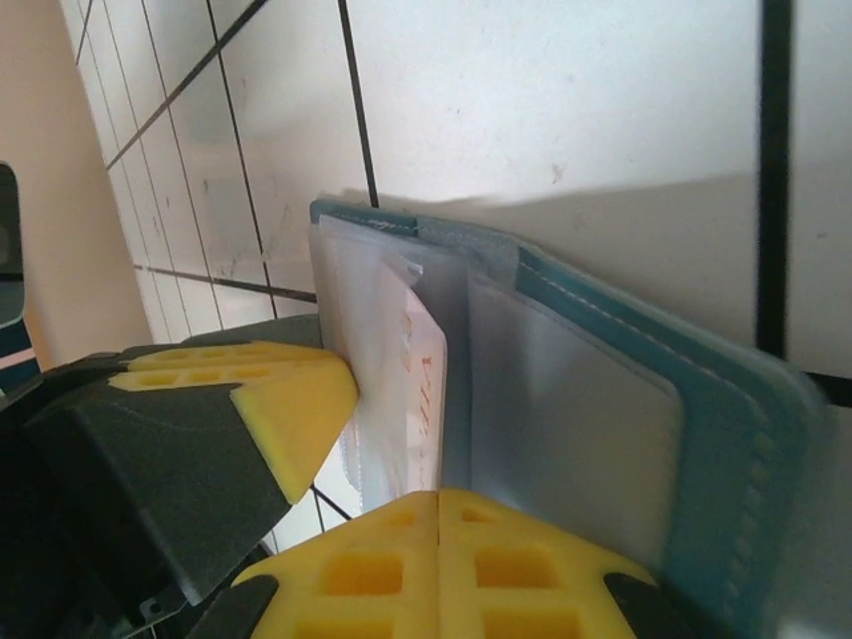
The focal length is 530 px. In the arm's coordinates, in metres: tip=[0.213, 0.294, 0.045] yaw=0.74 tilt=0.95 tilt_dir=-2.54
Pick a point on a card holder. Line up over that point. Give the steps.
Card holder: pixel (652, 435)
Where the gripper would land: (544, 462)
Offset right in the picture ≈ 0.022 m
Offset up in the picture ≈ 0.018 m
Picture right, in the arm's axes = (cos(yaw), sin(yaw)) = (cos(0.74), sin(0.74)) = (0.738, 0.674)
Picture up, in the arm's axes = (-sin(yaw), cos(yaw)) = (-0.674, 0.738)
Move = offset right × picture right + offset up × picture up = 0.022 × (0.738, 0.674) + 0.018 × (-0.674, 0.738) = (0.004, 0.028) m
Target = tip + move = (0.213, 0.294) + (0.004, 0.028) = (0.217, 0.322) m
Distance to move = √(0.004² + 0.028²) = 0.028 m
Already lined up (within 0.02 m)? 0.028 ≥ 0.02, so no
